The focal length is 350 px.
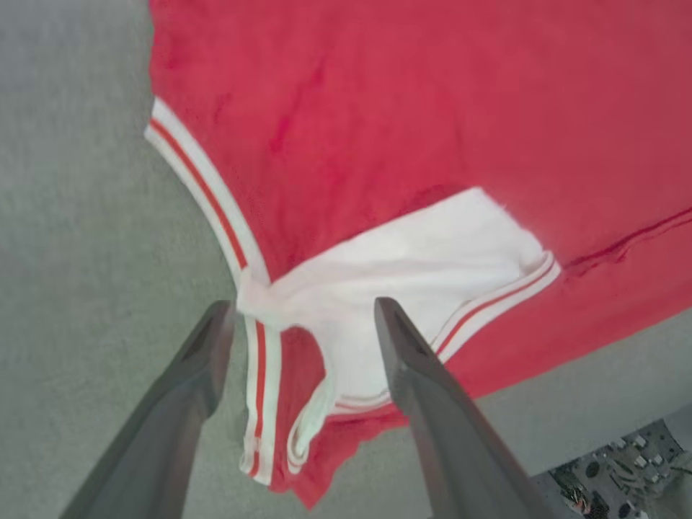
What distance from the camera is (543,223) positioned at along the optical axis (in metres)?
0.207

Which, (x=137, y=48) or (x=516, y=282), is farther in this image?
(x=516, y=282)

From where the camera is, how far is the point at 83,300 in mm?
147

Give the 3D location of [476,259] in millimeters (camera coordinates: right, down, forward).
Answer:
(68, 0, 194)

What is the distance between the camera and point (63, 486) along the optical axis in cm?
15.4

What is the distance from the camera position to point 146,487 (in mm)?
55

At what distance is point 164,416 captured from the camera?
0.066 metres

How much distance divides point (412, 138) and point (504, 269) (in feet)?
0.287

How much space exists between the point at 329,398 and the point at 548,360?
14.2cm

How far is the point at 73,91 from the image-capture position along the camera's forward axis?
0.142m

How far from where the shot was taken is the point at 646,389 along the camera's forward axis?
0.854ft

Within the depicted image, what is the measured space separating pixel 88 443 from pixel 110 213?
4.33 inches

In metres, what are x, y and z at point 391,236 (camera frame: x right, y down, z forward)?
(0.022, -0.011, 0.179)

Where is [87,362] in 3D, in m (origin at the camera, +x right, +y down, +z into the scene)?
(-0.118, 0.048, 0.150)

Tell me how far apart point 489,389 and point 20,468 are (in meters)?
0.250

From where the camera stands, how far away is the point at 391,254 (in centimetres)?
17.9

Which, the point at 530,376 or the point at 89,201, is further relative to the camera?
the point at 530,376

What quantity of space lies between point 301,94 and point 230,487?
0.203 meters

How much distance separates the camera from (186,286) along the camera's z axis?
15.8 cm

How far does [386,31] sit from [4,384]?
0.803 feet
